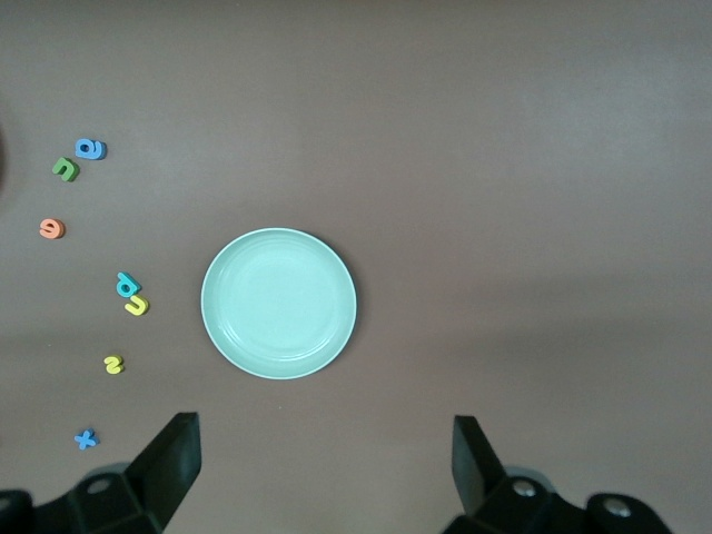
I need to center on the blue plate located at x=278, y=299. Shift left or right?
Left, judging by the image.
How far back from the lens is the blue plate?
The depth is 0.569 m.
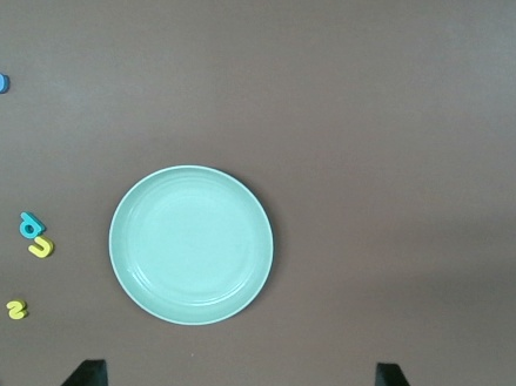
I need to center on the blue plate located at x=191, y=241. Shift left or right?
Left, judging by the image.
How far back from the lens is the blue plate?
The depth is 0.569 m.
